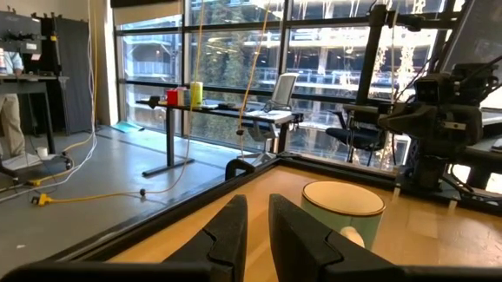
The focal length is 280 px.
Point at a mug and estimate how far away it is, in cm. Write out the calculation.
Position in the image: (340, 204)
Opposite edges: (304, 188), (378, 225)
Apparent size = √((378 - 304)² + (225 - 188)²) = 83 px
Physical size ≈ 9.1 cm
Distance from the camera = focal length · physical size / apparent size = 280 · 9.1 / 83 = 30.7 cm
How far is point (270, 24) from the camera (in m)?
3.251
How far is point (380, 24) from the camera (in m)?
1.087
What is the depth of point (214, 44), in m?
3.656
